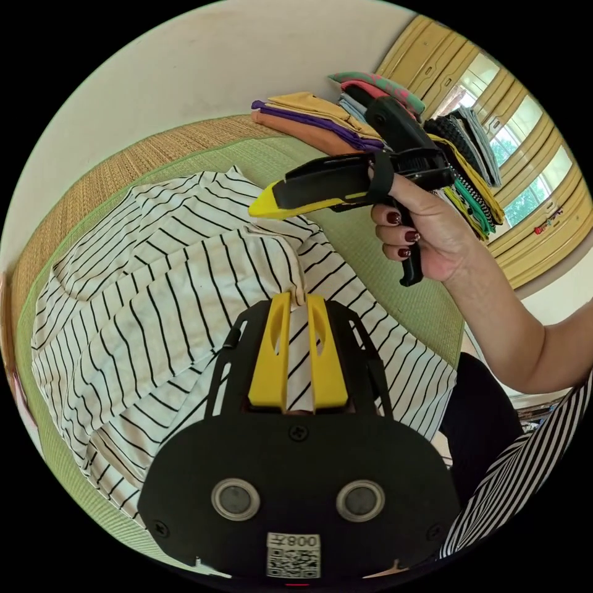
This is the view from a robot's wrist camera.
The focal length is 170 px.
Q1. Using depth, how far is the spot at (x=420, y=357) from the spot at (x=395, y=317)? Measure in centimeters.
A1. Somewhere around 10.4 centimeters.

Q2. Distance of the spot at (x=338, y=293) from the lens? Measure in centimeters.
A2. Estimated at 29.5 centimeters.

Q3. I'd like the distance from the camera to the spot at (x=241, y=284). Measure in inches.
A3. About 9.6 inches.

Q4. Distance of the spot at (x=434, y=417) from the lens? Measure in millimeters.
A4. Roughly 246 millimeters from the viewpoint.

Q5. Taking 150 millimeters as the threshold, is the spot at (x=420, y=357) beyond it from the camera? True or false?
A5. true

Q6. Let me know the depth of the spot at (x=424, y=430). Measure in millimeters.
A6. The spot at (x=424, y=430) sits about 232 millimeters away.

